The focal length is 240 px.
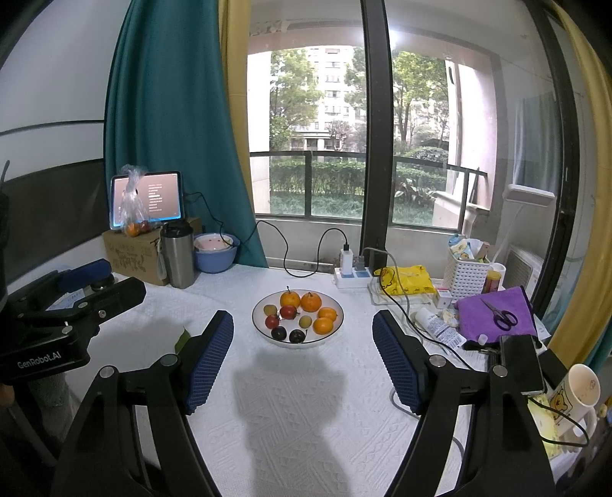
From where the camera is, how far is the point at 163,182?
63.3cm

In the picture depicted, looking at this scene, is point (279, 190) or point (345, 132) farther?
point (279, 190)

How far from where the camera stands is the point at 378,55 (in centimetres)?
45.9

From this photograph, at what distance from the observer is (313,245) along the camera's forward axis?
2.146 meters

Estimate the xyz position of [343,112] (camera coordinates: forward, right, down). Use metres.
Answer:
(1.711, 0.341, -1.147)

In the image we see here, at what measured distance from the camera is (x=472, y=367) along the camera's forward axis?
0.959 feet

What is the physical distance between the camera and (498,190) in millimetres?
1468

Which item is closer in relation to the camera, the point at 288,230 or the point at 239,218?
the point at 239,218

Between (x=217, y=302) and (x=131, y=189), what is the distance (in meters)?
0.428

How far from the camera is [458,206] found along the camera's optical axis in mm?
1848

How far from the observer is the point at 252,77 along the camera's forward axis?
1646 millimetres

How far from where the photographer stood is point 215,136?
0.538 meters

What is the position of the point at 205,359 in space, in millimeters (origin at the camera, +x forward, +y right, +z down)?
(78, -37, 43)

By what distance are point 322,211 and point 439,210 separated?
1166 mm

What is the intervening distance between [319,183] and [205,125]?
1613 mm

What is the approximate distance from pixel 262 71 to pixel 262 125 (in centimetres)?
53.3

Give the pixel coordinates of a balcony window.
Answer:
(314, 153)
